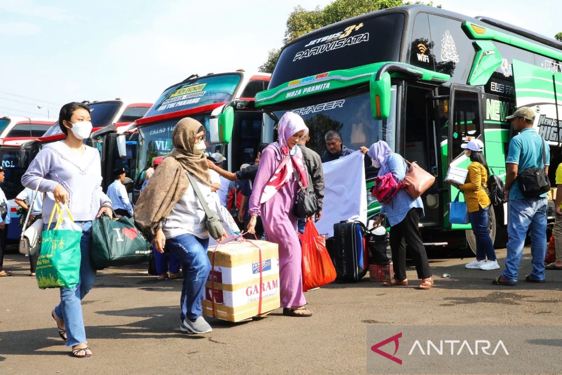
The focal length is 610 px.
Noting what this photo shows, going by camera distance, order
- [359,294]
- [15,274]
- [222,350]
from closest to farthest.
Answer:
[222,350] → [359,294] → [15,274]

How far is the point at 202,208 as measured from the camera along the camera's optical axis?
493cm

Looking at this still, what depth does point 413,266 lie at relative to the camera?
906 centimetres

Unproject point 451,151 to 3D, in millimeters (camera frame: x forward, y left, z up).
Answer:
(8641, -2417, 509)

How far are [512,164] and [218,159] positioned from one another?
4028 millimetres

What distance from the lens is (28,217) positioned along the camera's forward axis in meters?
4.91

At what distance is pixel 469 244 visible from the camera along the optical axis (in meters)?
9.60

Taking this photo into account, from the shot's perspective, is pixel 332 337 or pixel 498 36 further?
pixel 498 36

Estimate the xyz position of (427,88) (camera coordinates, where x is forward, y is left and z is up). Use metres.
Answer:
(8.55, -2.06, 1.38)

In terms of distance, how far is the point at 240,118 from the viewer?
1051 cm

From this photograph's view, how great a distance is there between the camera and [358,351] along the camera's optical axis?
14.1ft

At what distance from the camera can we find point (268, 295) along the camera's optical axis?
5.42 meters

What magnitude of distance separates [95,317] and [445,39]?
21.3 feet

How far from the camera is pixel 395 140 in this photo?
799 cm

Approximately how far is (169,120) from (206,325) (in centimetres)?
730

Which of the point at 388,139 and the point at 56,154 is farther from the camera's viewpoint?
the point at 388,139

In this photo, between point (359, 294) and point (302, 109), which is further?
point (302, 109)

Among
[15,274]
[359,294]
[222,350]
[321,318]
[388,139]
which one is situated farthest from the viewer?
[15,274]

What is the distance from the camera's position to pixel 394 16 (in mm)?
8930

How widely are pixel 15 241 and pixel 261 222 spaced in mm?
9766

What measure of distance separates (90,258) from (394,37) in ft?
18.9

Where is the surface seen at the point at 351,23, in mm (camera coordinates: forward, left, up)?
(9531, -1111, 2563)

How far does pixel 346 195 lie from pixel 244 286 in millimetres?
3302
